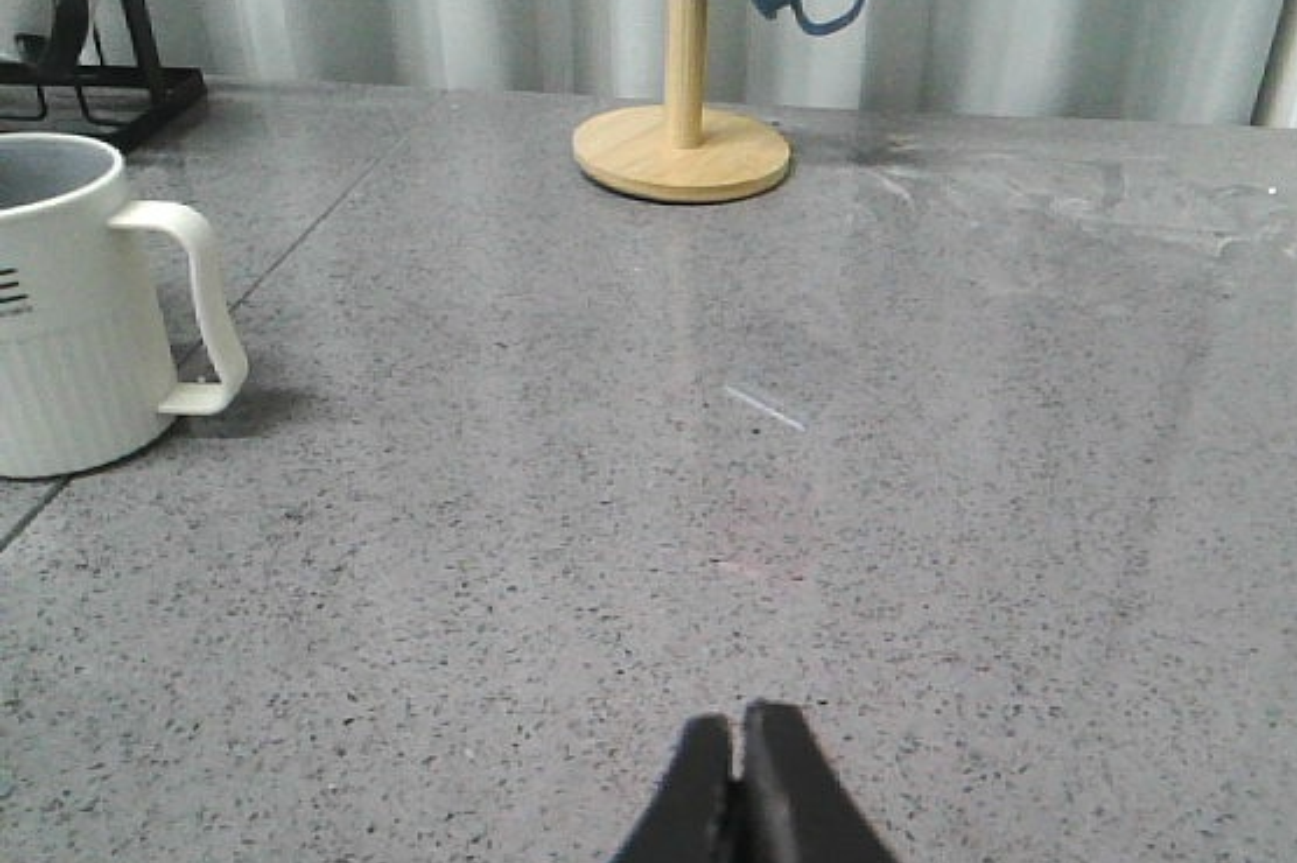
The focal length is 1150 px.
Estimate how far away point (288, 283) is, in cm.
53.5
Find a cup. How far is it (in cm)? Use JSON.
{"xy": [89, 390], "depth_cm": 38.7}
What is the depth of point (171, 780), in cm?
29.5
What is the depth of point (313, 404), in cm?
44.8
